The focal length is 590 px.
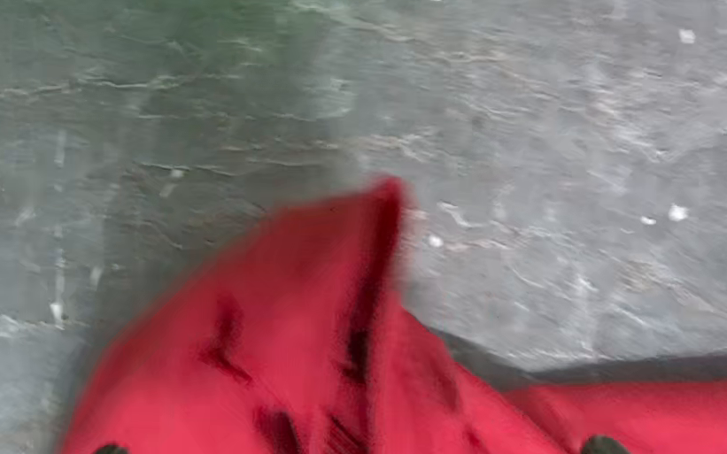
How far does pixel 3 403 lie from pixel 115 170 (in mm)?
62

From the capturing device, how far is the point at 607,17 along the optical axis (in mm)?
225

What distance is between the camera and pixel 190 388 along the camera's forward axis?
0.511 ft

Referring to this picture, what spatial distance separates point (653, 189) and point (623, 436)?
0.288ft

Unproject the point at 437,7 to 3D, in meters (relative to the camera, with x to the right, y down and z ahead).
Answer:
(0.026, -0.072, 0.198)

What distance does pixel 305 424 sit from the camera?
170 mm

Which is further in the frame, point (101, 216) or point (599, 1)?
point (599, 1)

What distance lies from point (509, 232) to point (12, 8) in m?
0.168

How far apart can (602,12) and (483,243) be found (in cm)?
9.8

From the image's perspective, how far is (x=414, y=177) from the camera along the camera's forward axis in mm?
199

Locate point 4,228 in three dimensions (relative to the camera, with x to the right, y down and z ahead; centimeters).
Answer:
(-9.4, 0.0, 15.6)

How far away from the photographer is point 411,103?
19.7 cm

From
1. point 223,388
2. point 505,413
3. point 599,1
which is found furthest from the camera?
point 599,1

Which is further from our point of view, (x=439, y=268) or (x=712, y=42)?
(x=712, y=42)

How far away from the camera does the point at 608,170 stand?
0.753 ft

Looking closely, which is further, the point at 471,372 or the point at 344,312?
the point at 471,372

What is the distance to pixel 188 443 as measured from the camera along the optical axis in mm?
157

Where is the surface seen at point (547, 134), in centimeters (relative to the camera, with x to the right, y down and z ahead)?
(6.8, -3.3, 21.8)

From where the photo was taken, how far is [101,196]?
0.164 meters

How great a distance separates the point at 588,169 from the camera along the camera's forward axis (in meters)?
0.226

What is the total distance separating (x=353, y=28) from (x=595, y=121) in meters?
0.102

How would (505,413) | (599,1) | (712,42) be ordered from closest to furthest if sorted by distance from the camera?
(505,413) → (599,1) → (712,42)

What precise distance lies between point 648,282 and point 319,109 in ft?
0.487
